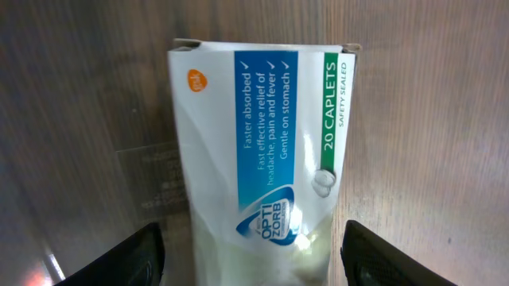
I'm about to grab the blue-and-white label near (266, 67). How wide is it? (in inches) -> Close to 0.6 inches.
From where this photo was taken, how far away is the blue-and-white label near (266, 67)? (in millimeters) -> Its depth is about 56 millimeters.
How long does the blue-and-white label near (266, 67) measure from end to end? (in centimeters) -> Probably 4.7 centimeters.
